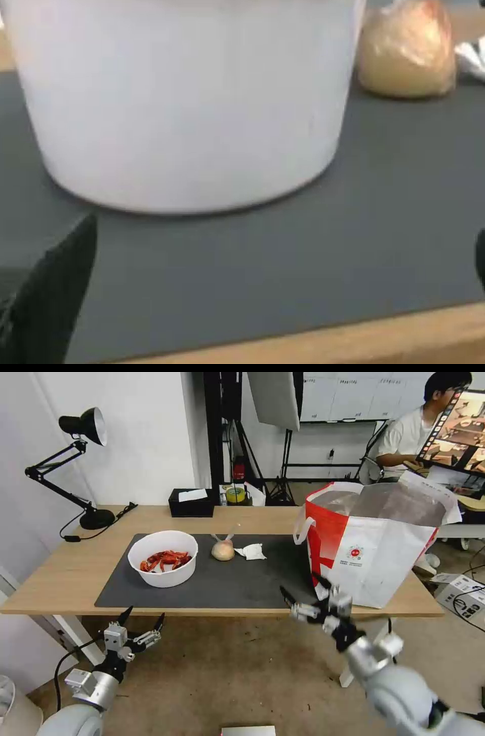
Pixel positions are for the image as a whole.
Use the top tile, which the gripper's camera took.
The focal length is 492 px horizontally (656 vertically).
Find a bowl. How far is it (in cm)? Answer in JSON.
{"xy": [186, 70], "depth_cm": 21.0}
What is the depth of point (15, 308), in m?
0.091
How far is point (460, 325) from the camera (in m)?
0.198
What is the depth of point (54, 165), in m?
0.265
